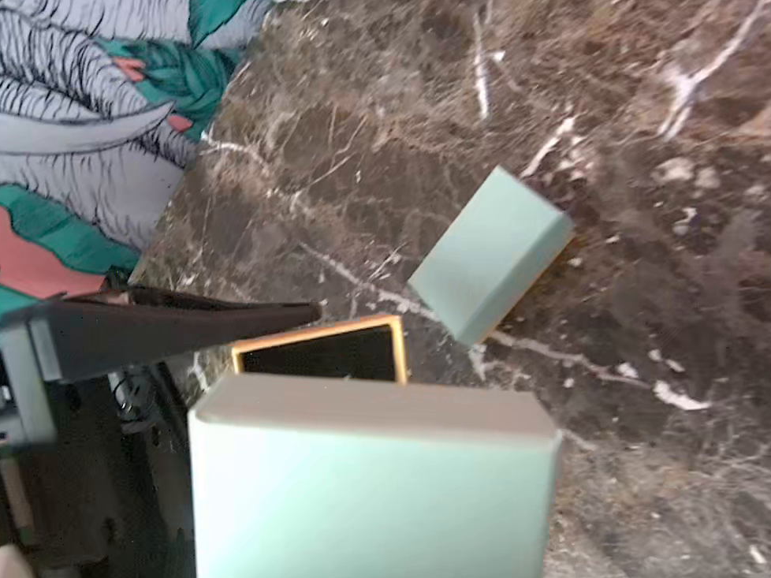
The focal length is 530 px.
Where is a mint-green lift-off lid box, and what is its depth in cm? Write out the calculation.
Location: (504, 238)
Edge pixels: (448, 228), (526, 288)
Size in the image = √((526 − 448)² + (288 − 228)²) = 98 px
Physical size ≈ 5.4 cm
Distance from the camera = focal length × physical size / size in the image = 530 × 5.4 / 98 = 29.2 cm
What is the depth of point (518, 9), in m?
0.35
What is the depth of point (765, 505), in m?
0.20
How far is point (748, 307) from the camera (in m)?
0.22
